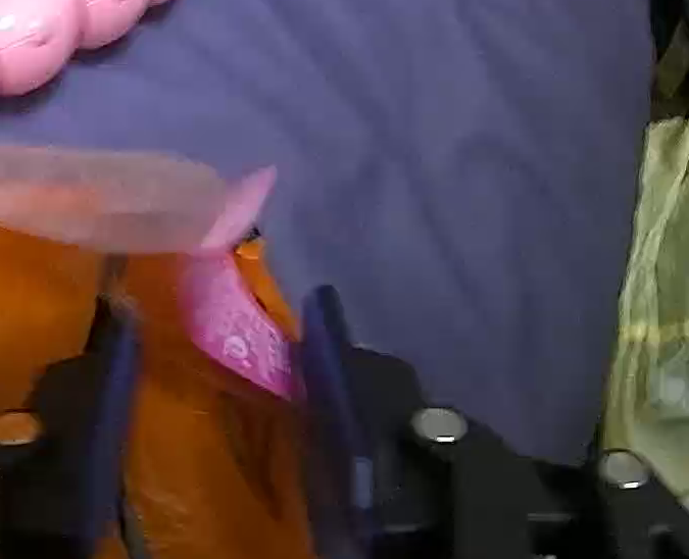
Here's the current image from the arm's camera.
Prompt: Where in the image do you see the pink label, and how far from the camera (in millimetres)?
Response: (242, 325), 111 mm

